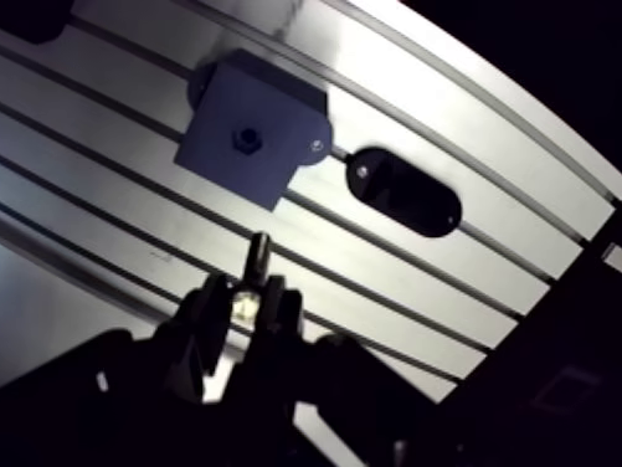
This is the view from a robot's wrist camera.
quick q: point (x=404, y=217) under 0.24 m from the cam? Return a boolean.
false
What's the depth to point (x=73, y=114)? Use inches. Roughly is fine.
I'd say 14 in.
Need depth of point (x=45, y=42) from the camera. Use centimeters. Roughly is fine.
It's about 32 cm away.
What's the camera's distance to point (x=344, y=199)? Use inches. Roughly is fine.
Point (x=344, y=199) sits about 15 in away.
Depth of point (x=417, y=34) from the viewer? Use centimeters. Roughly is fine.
32 cm.
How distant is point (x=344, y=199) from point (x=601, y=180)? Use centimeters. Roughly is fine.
I get 23 cm.
